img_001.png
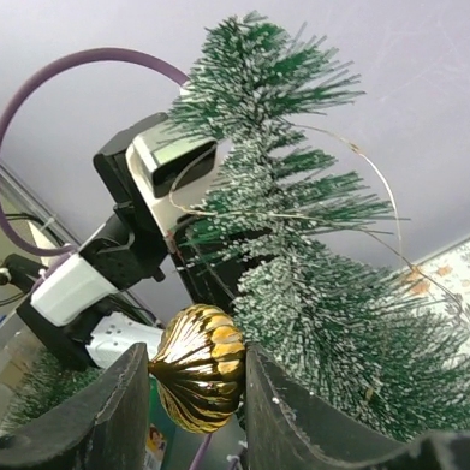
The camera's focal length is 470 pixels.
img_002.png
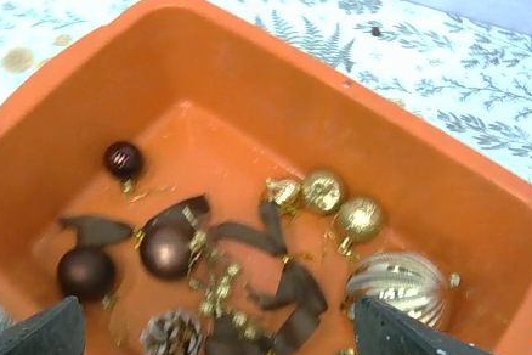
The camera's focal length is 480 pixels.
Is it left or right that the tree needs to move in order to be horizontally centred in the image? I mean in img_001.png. left
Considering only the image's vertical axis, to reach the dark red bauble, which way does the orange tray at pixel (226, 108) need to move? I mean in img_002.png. down
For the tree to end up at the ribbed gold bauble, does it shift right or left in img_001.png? left
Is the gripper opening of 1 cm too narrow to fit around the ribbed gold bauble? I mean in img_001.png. yes
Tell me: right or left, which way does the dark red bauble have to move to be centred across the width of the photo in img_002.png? right
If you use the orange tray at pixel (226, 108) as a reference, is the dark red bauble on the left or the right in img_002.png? left
